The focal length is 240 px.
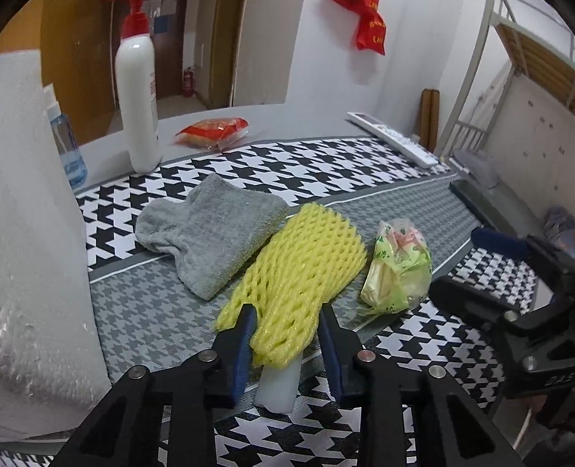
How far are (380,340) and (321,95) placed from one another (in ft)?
4.722

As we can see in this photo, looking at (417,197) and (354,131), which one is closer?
(417,197)

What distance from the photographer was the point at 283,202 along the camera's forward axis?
0.155m

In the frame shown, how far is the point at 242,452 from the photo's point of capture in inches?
3.11

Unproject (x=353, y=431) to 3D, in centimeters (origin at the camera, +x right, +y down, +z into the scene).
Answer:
(3.6, 10.5, 9.2)

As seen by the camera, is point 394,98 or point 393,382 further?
point 394,98

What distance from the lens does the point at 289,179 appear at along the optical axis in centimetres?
23.7

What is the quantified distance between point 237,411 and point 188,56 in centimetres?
384.2

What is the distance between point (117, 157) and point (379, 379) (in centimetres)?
33.1

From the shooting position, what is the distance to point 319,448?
0.277 feet

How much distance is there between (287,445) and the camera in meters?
0.085

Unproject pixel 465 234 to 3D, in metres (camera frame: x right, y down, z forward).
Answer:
(0.215, -0.002, 0.231)

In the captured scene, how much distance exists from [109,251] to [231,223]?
0.102 metres

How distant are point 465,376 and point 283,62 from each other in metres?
1.427

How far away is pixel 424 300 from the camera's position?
159 millimetres

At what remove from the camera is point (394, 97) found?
1510 millimetres

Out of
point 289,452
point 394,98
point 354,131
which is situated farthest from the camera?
point 394,98

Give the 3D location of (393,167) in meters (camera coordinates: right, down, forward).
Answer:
(0.148, -0.095, 0.307)

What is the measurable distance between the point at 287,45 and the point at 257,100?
0.506 m

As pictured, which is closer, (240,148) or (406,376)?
(406,376)

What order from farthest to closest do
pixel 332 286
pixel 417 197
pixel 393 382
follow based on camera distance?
pixel 417 197
pixel 332 286
pixel 393 382

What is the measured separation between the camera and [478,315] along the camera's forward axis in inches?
3.12

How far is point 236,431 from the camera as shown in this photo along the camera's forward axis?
0.087 metres
